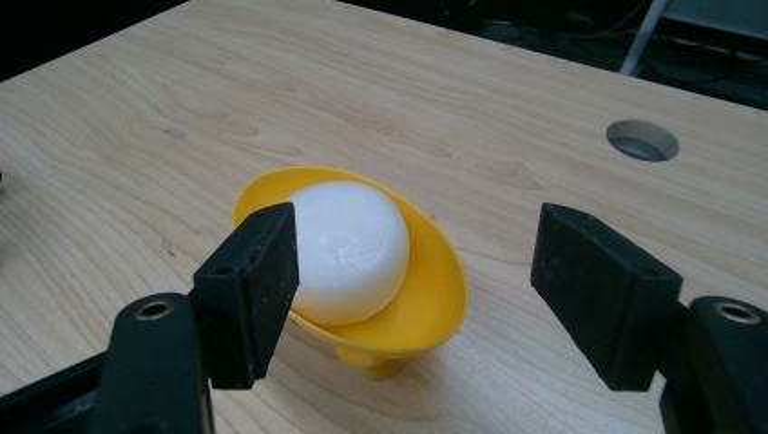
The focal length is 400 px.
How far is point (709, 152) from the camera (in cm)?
28.1
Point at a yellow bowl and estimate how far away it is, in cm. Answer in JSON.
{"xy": [439, 275], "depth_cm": 17.5}
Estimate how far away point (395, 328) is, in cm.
17.3
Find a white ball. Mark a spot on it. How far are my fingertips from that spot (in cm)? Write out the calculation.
Where the fingertips would meet: pixel (414, 239), depth ≈ 11.2 cm
White ball: pixel (350, 225), depth ≈ 17.1 cm
Ahead = object depth - fingertip depth = 17.1 - 11.2 = 5.9 cm
Right of the fingertips ≈ -2.3 cm
Down from the fingertips ≈ -0.3 cm
Distance = sqrt(ahead^2 + right^2 + down^2) = sqrt(5.9^2 + (-2.3)^2 + (-0.3)^2) = 6.3 cm
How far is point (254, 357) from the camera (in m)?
0.073
